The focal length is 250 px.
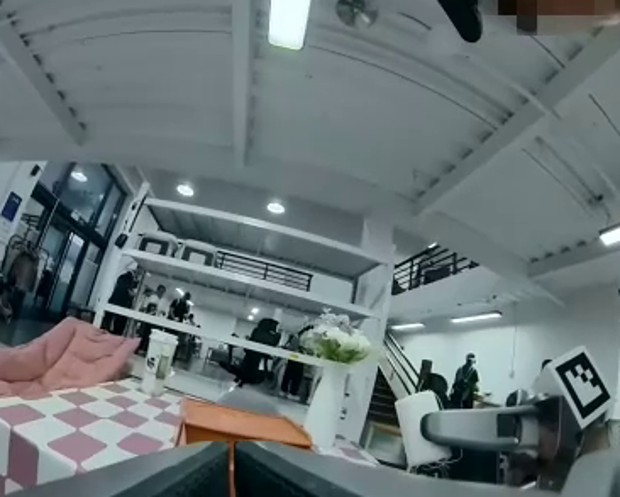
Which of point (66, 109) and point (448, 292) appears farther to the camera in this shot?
point (448, 292)

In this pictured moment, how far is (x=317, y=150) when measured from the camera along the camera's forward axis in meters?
2.614

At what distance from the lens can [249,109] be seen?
2220mm

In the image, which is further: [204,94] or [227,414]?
[204,94]

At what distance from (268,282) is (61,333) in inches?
57.47

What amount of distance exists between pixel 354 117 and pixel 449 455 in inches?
95.08

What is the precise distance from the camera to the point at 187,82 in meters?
1.925

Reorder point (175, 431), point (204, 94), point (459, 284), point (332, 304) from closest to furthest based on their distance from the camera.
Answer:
point (175, 431) → point (332, 304) → point (204, 94) → point (459, 284)

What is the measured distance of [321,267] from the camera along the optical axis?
2.464 metres

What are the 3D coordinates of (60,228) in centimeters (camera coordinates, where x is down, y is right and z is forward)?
(-83.6, -533.5, 402.9)

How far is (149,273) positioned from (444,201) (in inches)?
114.64

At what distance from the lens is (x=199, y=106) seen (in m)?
2.167

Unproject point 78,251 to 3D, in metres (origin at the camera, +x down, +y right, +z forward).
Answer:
(-0.258, -5.484, 4.647)

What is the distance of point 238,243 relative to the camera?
2.269m

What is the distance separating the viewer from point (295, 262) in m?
2.461

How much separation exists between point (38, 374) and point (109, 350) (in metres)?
0.478

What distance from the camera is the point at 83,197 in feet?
15.674

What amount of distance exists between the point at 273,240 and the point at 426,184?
1.742 metres

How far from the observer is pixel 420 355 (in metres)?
6.229

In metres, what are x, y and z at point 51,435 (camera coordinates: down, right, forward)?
(0.248, -0.351, 0.170)

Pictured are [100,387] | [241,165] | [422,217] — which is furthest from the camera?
[422,217]

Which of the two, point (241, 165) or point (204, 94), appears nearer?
point (204, 94)

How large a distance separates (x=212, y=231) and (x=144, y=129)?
59.95 inches
